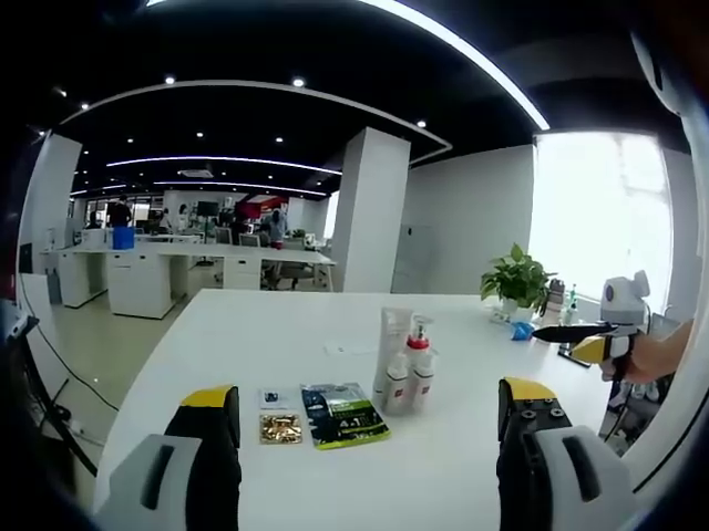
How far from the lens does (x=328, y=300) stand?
1.013 m

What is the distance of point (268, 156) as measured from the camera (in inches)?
161.16

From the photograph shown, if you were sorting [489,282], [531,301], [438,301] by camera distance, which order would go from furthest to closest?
[438,301], [489,282], [531,301]

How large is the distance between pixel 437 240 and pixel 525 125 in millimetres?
2089

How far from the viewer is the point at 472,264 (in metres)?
2.688

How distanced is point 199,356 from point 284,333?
0.839 ft

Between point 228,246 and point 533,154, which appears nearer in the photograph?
point 533,154

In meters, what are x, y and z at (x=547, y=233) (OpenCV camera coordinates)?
(1.888, -0.482, 1.840)

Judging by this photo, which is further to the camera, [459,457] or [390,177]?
[390,177]

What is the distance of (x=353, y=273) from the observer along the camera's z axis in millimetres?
2873

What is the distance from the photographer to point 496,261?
1111mm

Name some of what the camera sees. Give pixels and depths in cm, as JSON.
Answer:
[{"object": "red-collared pump bottle", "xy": [420, 360], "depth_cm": 36.5}, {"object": "green packet", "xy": [345, 412], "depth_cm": 34.6}]

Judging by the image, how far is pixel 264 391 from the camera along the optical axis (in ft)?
1.202

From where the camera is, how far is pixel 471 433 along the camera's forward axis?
0.305 m

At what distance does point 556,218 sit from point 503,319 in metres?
1.768

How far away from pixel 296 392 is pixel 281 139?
13.968 feet

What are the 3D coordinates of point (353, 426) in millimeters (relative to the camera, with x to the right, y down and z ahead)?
(-17, 226, 313)

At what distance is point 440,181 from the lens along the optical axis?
317.7 centimetres
